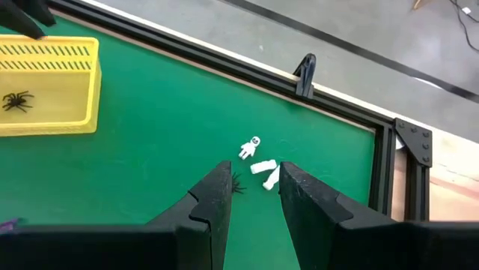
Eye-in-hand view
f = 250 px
The off-center distance of the black spider at (16, 100) from the gripper centerline is 29 centimeters to the left.
The fingertips would come level with the black spider at (16, 100) after a forward move of 20 centimeters.
